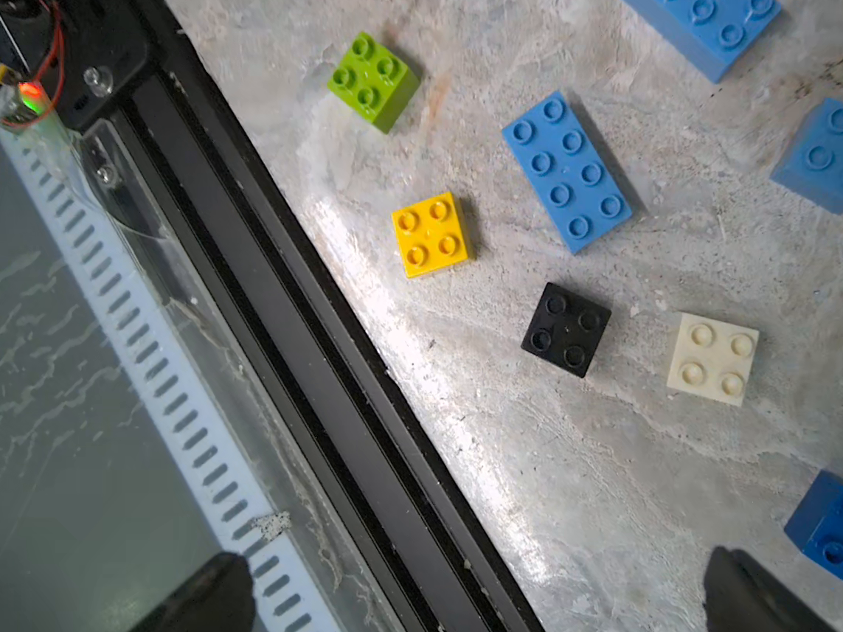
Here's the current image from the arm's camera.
(1) Could you tell me whether the yellow brick at x=429, y=223 would fit into a gap 2 centimetres wide? Write 1 for yes and 0 for no.
Solution: 0
(2) Tell me the distance between the camera and the dark blue square brick at x=842, y=530. (in cm) Round it. Write numbers in words.
Solution: twenty centimetres
